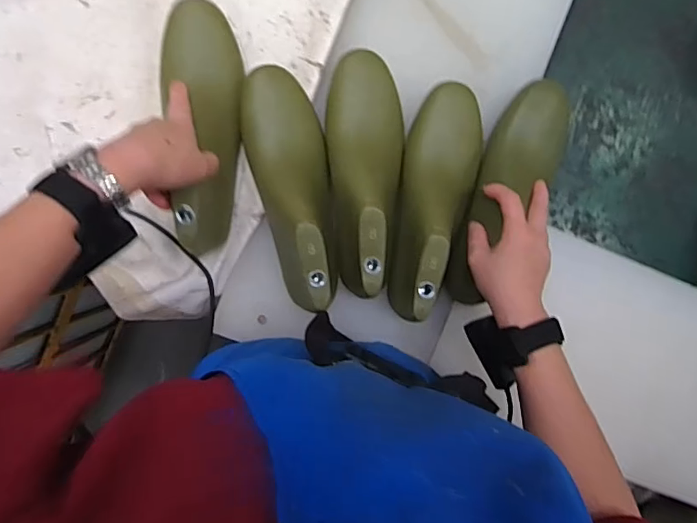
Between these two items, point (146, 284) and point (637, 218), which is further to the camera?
point (637, 218)

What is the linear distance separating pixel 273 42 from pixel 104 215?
287 mm

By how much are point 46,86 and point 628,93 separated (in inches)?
26.53

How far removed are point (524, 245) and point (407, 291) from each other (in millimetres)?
123

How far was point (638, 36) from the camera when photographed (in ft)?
2.180

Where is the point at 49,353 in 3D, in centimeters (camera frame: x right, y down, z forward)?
(-44.5, 13.7, 79.1)

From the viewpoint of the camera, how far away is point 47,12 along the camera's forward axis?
54.7cm

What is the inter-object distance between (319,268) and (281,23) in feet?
0.898

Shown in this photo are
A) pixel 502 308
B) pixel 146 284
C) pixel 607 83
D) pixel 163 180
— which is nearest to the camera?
pixel 163 180

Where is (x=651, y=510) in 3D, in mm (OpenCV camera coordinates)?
(410, 337, 716)

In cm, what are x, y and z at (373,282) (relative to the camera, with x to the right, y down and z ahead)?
(2.4, 2.0, 51.1)

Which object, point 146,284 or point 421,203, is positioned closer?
point 421,203

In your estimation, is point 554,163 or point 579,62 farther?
point 579,62

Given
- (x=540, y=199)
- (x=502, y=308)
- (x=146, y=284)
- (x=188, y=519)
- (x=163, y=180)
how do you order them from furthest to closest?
(x=146, y=284)
(x=540, y=199)
(x=502, y=308)
(x=163, y=180)
(x=188, y=519)

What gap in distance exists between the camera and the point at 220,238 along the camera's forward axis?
0.557 metres

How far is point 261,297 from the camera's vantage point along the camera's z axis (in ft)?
1.906

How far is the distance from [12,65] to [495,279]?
1.737 ft

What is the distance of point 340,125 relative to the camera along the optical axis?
1.762 feet

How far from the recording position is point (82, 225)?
37.4cm

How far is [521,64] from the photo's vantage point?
0.590 meters

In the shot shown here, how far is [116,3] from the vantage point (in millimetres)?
555

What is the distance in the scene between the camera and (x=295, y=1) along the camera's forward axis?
1.855 feet

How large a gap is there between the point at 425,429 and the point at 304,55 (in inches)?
16.81
